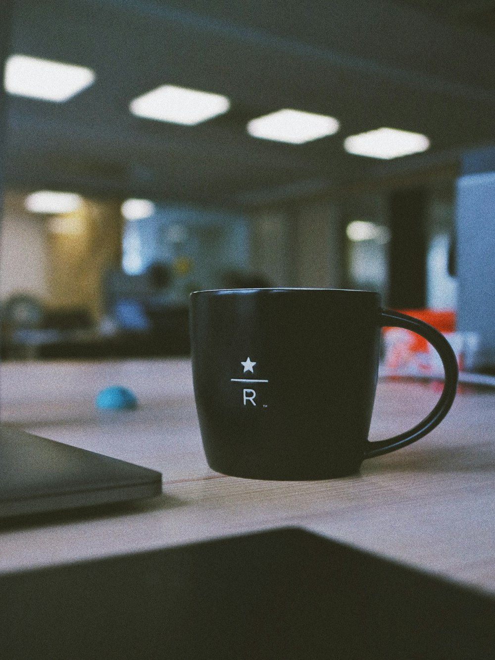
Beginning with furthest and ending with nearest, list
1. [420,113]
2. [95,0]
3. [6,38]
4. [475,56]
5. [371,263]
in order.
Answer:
[371,263]
[420,113]
[475,56]
[95,0]
[6,38]

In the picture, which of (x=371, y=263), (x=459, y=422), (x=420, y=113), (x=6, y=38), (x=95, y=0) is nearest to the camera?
(x=459, y=422)

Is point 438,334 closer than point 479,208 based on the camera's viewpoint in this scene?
Yes

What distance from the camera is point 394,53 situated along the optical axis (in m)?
3.51

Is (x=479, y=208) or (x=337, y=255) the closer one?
(x=479, y=208)

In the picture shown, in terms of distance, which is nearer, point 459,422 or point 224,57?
point 459,422

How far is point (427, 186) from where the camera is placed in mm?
6930

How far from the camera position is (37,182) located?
7047mm

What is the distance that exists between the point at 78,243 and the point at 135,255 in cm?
97

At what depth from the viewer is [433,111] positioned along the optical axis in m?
4.78

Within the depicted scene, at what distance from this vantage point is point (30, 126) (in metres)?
5.20

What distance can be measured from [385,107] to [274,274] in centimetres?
436

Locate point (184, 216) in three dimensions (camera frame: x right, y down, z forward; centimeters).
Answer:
(-95, -172, 986)

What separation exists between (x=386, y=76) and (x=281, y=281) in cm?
476

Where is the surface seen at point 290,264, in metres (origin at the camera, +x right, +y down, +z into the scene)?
(0.58, -0.86, 8.63)

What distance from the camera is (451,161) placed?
6.29 metres

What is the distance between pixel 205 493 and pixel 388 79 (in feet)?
13.9

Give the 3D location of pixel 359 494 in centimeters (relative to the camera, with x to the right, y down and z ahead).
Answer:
(5, 7, 29)

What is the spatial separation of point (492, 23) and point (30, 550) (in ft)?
12.5

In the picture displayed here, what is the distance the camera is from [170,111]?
4848 millimetres

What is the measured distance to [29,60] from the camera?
12.5 feet

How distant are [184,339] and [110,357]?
0.51 m

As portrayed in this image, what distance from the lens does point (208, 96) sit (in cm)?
450
